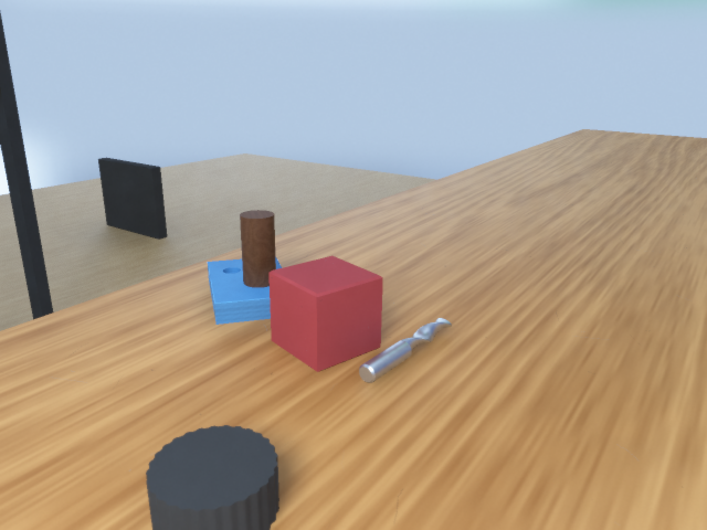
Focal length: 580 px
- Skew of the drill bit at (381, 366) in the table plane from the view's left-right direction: 52 degrees
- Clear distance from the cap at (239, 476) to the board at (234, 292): 137 millimeters
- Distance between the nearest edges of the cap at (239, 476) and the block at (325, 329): 80 millimeters
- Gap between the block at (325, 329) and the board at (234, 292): 22 millimeters
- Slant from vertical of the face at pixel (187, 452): 90 degrees
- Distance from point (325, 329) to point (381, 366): 35 millimeters
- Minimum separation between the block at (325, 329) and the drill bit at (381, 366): 11 millimeters
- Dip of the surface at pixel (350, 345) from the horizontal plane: 90 degrees
